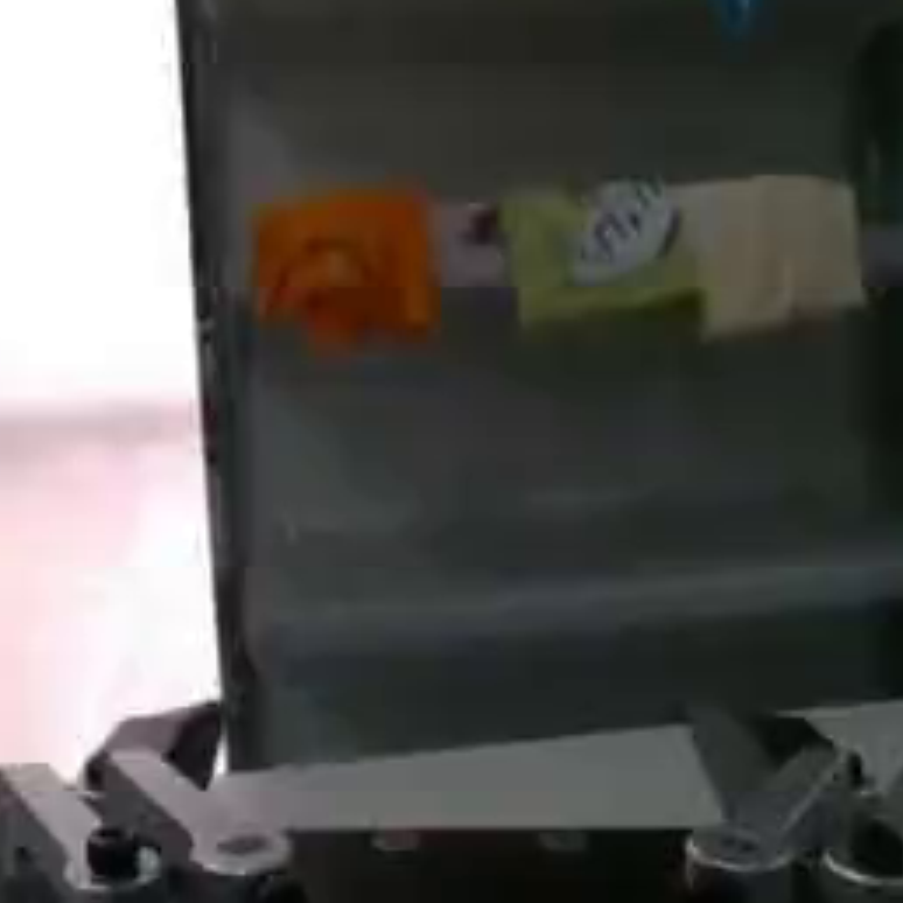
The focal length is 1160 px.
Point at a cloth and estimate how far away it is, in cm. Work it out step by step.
Position in the image: (771, 222)
Endpoints: (760, 177), (783, 322)
Apparent size = sqrt((783 - 760)**2 + (322 - 177)**2) = 147 px
Physical size ~ 15.5 cm
Distance = focal length * physical size / apparent size = 1160 * 15.5 / 147 = 122.3 cm
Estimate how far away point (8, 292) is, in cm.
167.4
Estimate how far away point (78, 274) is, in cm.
167.6
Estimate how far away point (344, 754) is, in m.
1.55
